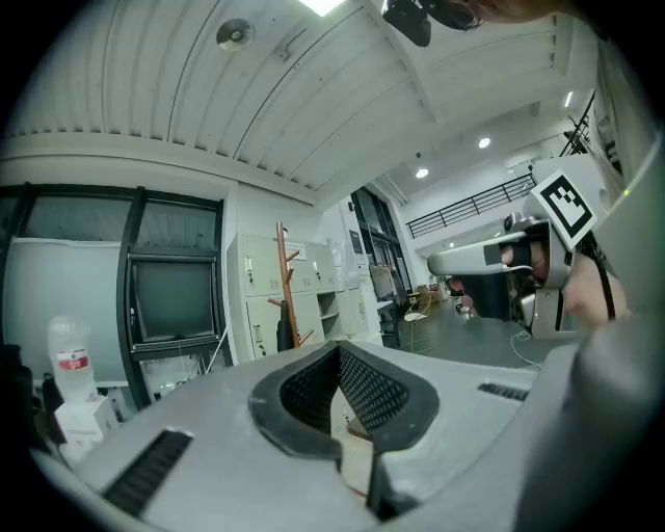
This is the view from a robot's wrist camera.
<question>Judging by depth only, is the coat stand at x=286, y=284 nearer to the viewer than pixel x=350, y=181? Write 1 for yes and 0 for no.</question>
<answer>1</answer>
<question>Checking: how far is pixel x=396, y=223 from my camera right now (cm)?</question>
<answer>The depth is 625.9 centimeters.</answer>
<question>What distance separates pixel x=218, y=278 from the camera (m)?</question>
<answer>It's about 1.334 meters away.</answer>
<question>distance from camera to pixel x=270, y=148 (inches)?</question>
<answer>Roughly 55.6 inches.</answer>
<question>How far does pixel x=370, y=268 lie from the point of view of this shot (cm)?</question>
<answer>It's 310.2 centimeters away.</answer>
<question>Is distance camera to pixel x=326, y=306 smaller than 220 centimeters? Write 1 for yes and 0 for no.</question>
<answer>1</answer>
